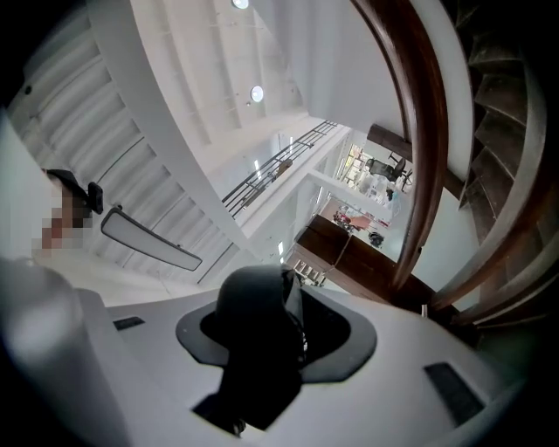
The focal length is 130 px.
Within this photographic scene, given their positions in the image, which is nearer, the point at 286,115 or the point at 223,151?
the point at 223,151

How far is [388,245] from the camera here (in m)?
2.386

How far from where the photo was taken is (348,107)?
1.001 metres

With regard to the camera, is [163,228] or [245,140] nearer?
[163,228]

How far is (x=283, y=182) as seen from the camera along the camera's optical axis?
10.554ft

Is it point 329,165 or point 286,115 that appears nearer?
point 329,165

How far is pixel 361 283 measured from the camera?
1.247ft

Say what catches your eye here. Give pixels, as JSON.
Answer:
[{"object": "black nozzle", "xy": [257, 332]}]

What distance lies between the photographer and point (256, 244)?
355.2cm

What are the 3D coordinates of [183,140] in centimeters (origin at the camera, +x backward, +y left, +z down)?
(-81.3, 75.3, -64.3)

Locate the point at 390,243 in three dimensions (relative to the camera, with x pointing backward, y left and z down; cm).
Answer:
(-230.5, -238.7, 45.2)

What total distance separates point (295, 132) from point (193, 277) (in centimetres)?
600.1

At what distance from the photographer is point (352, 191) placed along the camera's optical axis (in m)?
3.033

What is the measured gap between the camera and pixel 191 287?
1999 millimetres

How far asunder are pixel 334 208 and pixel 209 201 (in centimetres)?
498.7

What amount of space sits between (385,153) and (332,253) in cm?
410.9

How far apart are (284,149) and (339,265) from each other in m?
4.607

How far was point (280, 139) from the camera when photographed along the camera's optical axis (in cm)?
506.6
